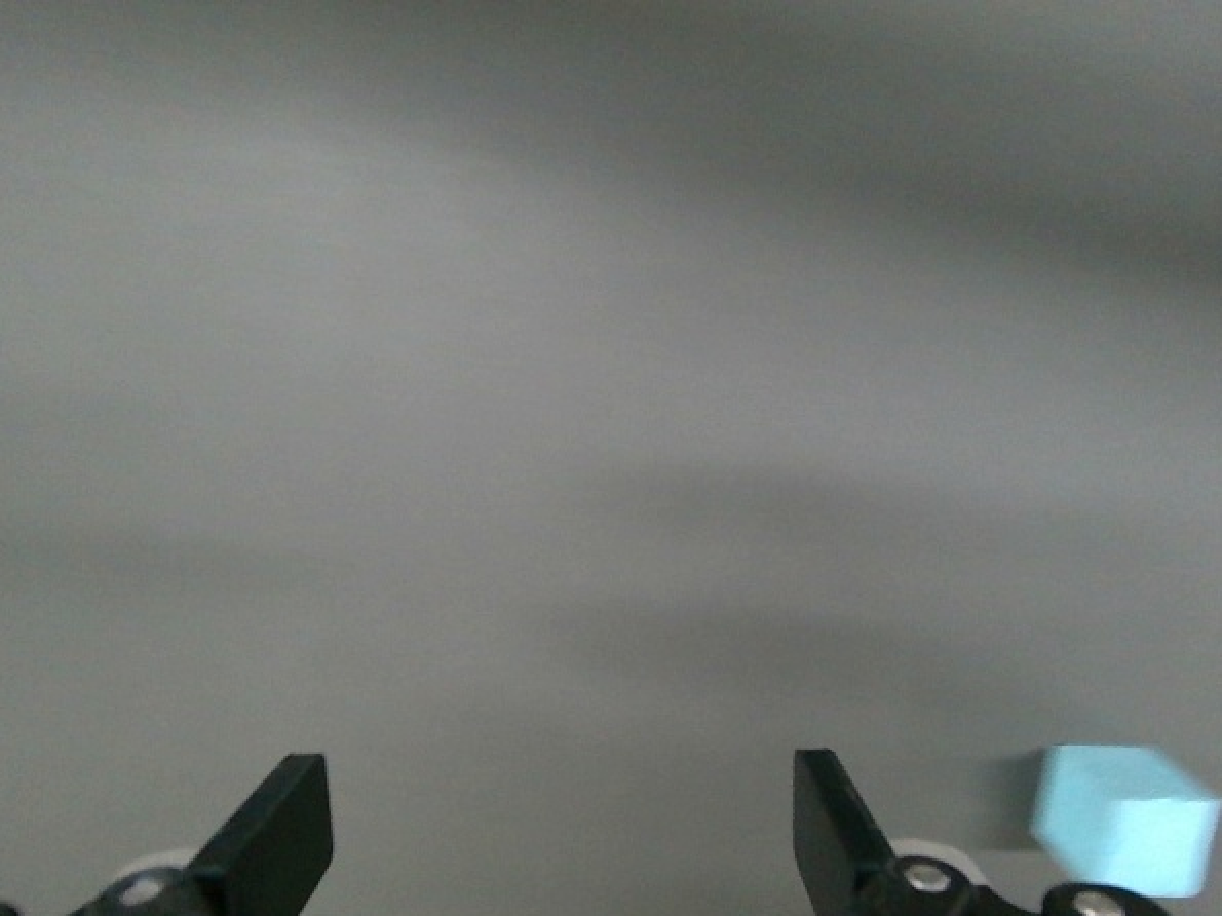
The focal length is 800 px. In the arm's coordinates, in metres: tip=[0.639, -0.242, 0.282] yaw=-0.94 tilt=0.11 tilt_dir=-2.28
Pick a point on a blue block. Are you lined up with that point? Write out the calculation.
Blue block: at (1126, 820)
Spot straight below the gripper: (582, 511)
Gap right in the picture: about 0.293 m
Gap up in the picture: about -0.167 m
Picture right, in the arm's axes = (cos(yaw), sin(yaw)) = (cos(-0.94), sin(-0.94)) = (0.590, -0.808)
Picture up, in the arm's axes = (-sin(yaw), cos(yaw)) = (0.808, 0.590)
Move = gap right * picture right + gap up * picture up = 0.293 * (0.590, -0.808) + (-0.167) * (0.808, 0.590) = (0.038, -0.335) m
Goal = tip + move = (0.639, -0.242) + (0.038, -0.335) = (0.677, -0.577) m
Length of the move = sqrt(0.038^2 + (-0.335)^2) = 0.337 m
Lined up (within 0.02 m)? 0.337 >= 0.02, so no
